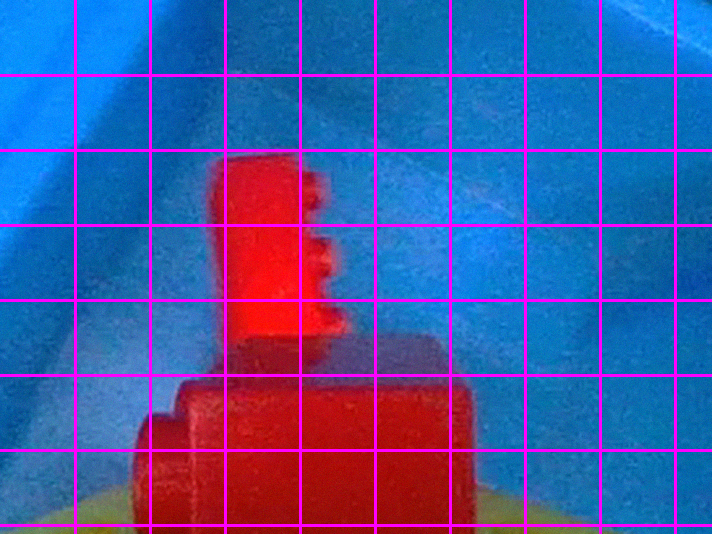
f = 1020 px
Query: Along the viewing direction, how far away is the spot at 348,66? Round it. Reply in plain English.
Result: Roughly 0.27 metres.
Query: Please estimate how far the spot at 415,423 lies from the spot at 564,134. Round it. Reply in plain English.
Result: Around 0.19 metres.
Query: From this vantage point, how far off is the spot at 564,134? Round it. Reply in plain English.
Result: 0.25 metres, roughly.
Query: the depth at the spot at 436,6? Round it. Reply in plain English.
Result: The depth is 0.23 metres.
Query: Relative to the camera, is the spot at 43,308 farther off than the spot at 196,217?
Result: no
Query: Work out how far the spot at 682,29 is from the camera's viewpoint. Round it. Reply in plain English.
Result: It's about 0.21 metres away.
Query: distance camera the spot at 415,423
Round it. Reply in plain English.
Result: I'd estimate 0.07 metres.
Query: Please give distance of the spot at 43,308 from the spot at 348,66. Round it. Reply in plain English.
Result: Just about 0.10 metres.
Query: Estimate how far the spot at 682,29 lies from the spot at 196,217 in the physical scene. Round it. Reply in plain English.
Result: About 0.14 metres.
